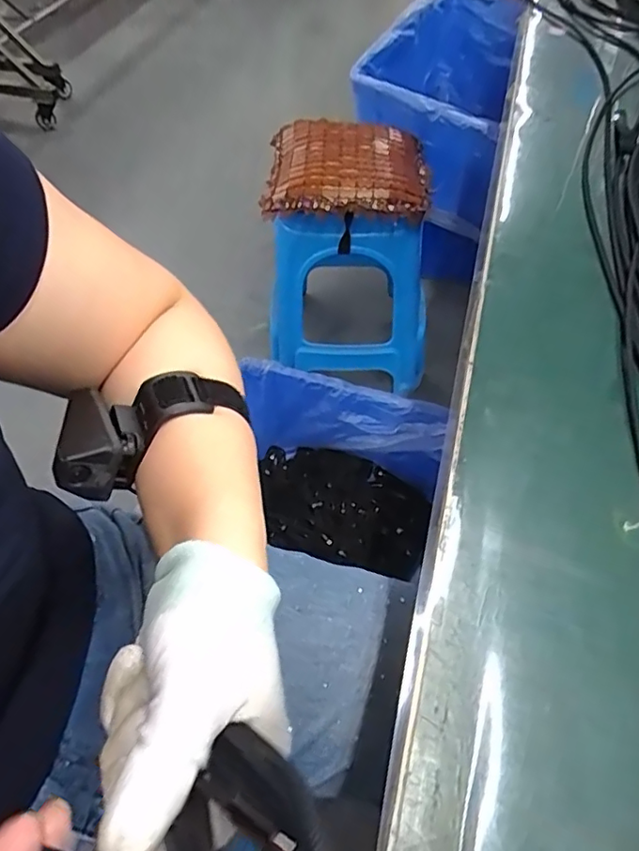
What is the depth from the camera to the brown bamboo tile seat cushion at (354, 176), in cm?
102.5
